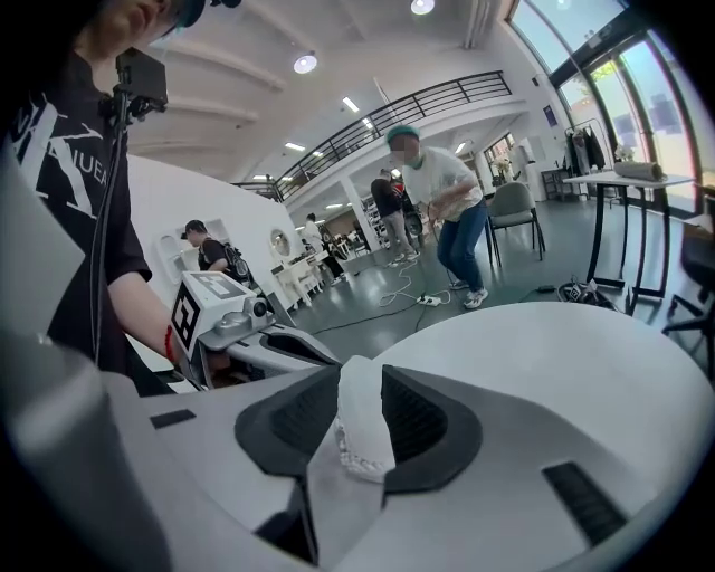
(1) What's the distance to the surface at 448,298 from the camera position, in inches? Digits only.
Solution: 58.3
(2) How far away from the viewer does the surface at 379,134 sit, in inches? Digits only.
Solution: 148.5
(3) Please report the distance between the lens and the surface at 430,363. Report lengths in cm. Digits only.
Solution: 21.9
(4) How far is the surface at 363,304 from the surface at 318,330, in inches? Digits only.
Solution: 25.4
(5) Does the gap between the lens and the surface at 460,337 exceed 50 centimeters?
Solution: no
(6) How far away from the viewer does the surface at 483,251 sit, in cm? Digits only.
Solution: 195.8
